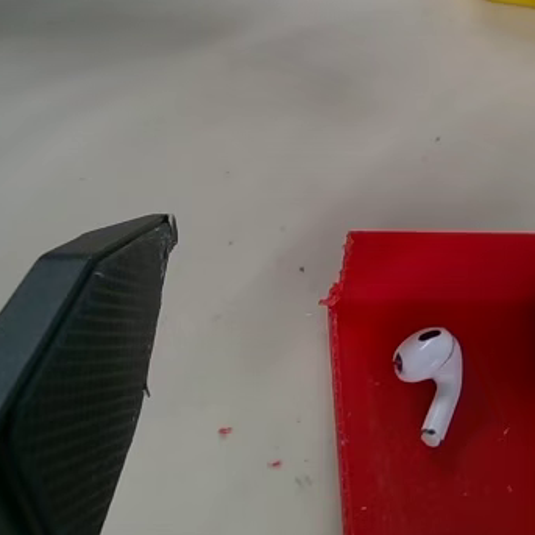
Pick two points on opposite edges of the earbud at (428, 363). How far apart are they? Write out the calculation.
True span ≈ 2.7 cm
Edges: (416, 332), (451, 419)
Span in pixels = √((451 − 416)² + (419 − 332)²) = 94 px
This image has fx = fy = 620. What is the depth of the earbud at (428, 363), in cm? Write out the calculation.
Depth = focal length × true span ÷ span in pixels = 620 × 2.7 ÷ 94 = 17.8 cm
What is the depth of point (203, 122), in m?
0.27
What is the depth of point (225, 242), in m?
0.23
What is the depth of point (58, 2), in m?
0.33
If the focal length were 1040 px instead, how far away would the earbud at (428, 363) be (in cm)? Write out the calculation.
Depth = focal length × true span ÷ span in pixels = 1040 × 2.7 ÷ 94 = 29.9 cm
